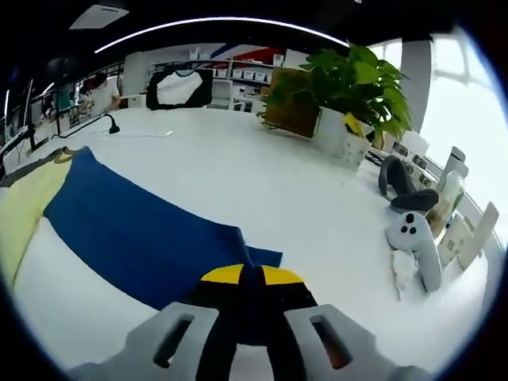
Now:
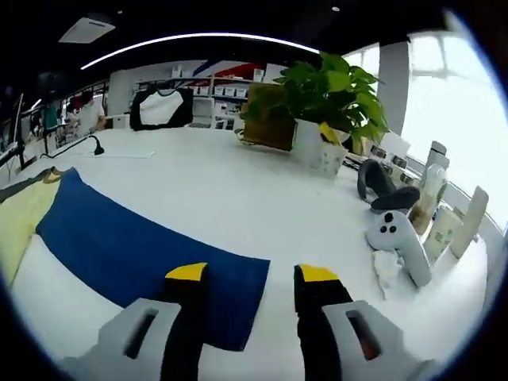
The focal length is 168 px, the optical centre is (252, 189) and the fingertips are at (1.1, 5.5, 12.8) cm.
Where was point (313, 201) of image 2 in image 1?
[337, 192]
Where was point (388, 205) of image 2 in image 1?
[406, 205]
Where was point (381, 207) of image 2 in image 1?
[400, 206]
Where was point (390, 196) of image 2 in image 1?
[408, 197]
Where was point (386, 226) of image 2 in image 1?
[406, 226]
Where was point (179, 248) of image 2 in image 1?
[198, 232]
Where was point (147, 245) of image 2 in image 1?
[163, 228]
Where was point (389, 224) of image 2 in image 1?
[410, 224]
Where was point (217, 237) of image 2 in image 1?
[238, 219]
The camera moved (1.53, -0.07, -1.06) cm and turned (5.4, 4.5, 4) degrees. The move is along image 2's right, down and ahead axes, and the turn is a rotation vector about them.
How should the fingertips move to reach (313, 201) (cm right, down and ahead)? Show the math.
In image 1: (337, 192)
Lens distortion: small
Corrected for the turn = (337, 192) rotated by (-5.4, -4.5, -4) degrees = (322, 202)
Parallax in x = 322 - 313 = 9 px, too small to triangulate
Depth: about 27.8 cm
Right of the camera: about 10.7 cm
Down from the camera: about 2.0 cm
From the fingertips = (right, down, depth) - fingertips = (10.7, 2.0, 27.8) - (1.1, 5.5, 12.8) = (9.6, -3.5, 15.0) cm
Between the fingers? no
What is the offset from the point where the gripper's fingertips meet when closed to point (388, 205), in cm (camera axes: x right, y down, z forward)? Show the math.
In image 1: (406, 205)
Lens distortion: too large to triangulate
Depth: about 22.5 cm
Right of the camera: about 24.3 cm
Down from the camera: about 2.7 cm
From the fingertips = (right, down, depth) - fingertips = (24.3, 2.7, 22.5) - (1.1, 5.5, 12.8) = (23.2, -2.8, 9.7) cm
Between the fingers? no
